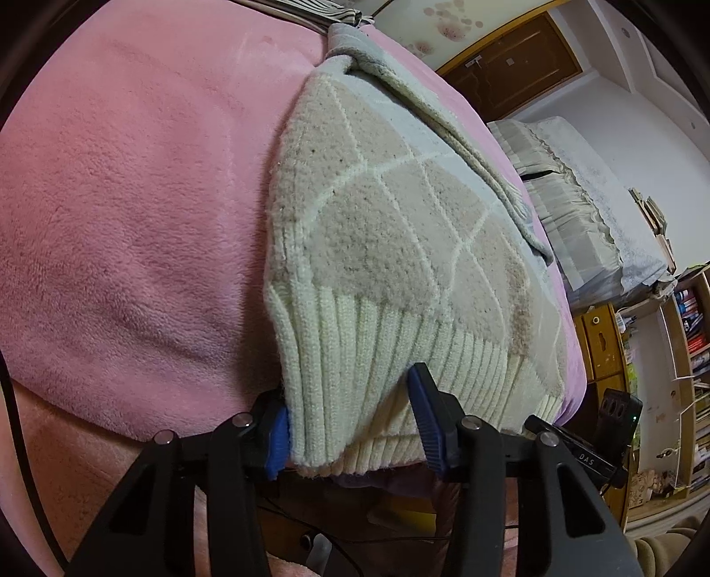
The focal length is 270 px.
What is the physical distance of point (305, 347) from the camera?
0.284 feet

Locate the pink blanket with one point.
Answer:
(133,200)

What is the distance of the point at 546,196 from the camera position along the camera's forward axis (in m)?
1.180

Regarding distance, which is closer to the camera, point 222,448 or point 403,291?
point 222,448

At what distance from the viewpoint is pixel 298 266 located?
9.0 centimetres

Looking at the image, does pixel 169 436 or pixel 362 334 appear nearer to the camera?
pixel 169 436

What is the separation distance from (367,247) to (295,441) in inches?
2.97

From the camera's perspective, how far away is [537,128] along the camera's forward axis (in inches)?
56.14

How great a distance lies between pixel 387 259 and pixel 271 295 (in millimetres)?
46

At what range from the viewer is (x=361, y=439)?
0.105 m

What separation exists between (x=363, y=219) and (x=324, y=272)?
2.9 centimetres

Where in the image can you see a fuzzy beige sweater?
(391, 213)

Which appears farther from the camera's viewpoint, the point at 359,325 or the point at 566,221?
the point at 566,221

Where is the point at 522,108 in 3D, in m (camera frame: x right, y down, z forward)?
(1.907, -2.172, 2.072)

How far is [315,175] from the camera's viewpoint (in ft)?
0.340

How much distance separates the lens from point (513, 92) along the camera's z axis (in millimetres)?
1945

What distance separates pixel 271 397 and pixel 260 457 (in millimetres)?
29

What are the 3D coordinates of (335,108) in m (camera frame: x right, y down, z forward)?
(-0.010, -0.111, 0.129)

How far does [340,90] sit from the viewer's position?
14.0 centimetres
